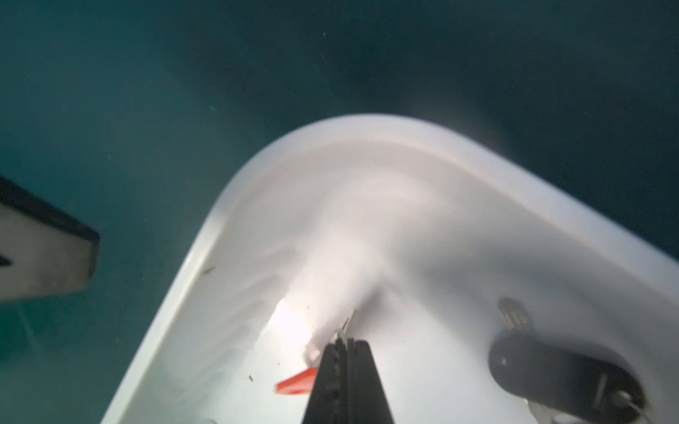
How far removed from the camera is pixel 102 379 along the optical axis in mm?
182

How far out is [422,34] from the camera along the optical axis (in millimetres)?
122

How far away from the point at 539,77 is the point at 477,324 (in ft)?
0.309

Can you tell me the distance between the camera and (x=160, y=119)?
0.161 meters

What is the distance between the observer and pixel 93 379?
18.4cm

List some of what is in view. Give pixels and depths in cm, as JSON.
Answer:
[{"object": "red-tagged key", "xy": [297, 385], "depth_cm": 14.1}]

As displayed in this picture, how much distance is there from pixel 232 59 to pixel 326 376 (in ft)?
0.480

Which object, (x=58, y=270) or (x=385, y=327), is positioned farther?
(x=385, y=327)

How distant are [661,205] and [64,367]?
0.334m

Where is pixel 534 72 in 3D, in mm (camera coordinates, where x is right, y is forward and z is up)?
(76, 112, 51)

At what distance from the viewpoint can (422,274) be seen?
0.120m

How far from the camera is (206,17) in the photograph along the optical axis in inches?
5.93

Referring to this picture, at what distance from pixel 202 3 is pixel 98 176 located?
0.119 meters

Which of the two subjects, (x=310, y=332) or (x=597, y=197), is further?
(x=310, y=332)

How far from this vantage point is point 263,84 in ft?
0.468

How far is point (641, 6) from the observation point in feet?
0.337

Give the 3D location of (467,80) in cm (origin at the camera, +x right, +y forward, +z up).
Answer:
(5.3, 11.8, 5.1)
